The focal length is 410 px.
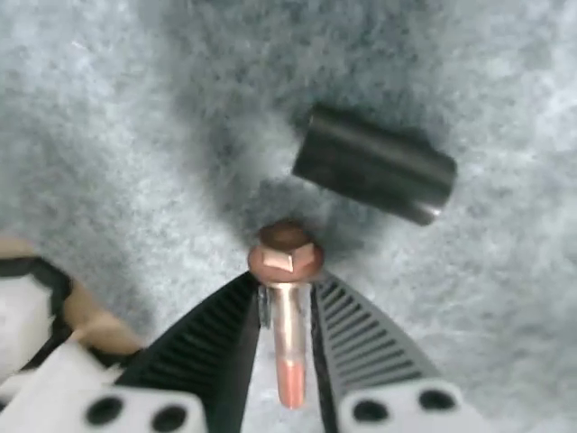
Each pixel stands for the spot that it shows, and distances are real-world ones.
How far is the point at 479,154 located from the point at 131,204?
3.96 inches

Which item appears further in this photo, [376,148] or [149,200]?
[149,200]

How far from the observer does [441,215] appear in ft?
0.37

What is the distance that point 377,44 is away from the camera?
94mm

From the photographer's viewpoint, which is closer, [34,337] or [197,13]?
[197,13]

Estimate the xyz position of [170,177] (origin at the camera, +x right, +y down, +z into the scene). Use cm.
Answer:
(-3.5, -1.1, 12.0)

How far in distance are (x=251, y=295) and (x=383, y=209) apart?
0.145 feet

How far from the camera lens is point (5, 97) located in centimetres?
11.5

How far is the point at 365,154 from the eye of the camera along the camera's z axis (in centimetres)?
9.8

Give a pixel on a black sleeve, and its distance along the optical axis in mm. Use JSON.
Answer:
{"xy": [374, 176], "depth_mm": 99}

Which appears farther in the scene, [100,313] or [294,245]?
[100,313]

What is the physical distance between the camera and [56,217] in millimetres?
134

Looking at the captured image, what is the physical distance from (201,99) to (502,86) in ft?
0.24

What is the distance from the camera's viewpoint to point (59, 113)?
115 mm

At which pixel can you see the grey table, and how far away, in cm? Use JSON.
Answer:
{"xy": [108, 135], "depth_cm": 11.6}

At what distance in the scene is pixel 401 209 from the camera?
102 millimetres

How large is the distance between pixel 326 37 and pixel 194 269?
0.08 m

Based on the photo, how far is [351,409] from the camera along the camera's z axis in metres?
0.07

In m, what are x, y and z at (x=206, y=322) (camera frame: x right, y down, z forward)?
(-0.021, 0.027, 0.104)
